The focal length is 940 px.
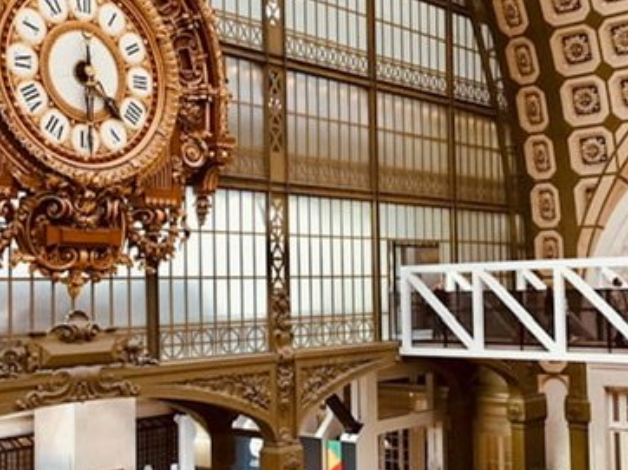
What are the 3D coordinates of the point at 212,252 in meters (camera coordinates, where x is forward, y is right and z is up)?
(15.24, -1.64, -0.28)

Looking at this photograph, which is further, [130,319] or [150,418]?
[150,418]

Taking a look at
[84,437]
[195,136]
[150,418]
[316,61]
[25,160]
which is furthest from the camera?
[150,418]

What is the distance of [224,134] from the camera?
1456 cm

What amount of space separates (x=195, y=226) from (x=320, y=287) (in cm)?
320

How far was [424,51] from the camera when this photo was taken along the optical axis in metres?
20.1

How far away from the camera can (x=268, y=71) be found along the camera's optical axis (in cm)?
1612

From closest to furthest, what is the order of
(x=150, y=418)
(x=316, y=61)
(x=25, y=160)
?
(x=25, y=160)
(x=316, y=61)
(x=150, y=418)

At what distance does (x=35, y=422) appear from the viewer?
22.3 meters

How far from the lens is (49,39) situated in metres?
12.5

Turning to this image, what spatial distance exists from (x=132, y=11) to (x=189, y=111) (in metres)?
1.69

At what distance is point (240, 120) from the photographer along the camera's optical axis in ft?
51.5

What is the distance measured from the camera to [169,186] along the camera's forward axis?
1388 cm

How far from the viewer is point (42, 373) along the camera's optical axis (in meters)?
12.4

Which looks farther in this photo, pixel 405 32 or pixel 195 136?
pixel 405 32

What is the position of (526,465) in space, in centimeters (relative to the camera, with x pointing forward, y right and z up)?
(2163, 492, -534)

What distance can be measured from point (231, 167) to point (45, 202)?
3.89 metres

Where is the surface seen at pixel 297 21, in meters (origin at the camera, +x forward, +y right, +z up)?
(16.85, -0.29, 3.79)

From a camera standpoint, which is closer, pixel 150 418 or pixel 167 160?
pixel 167 160

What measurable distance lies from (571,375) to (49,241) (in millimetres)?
13949

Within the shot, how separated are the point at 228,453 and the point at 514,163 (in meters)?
10.2

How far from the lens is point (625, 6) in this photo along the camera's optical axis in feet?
66.6

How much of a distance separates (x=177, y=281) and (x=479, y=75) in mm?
10261
